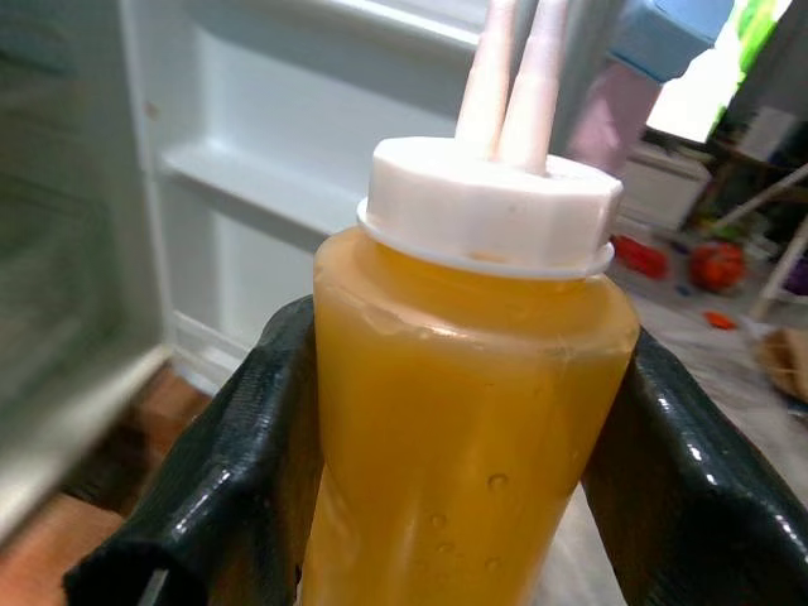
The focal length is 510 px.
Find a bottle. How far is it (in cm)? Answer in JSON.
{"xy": [477, 333], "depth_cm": 5.9}
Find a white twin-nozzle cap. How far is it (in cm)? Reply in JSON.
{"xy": [477, 201], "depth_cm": 5.8}
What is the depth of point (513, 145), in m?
0.07
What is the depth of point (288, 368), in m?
0.07
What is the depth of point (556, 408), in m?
0.06
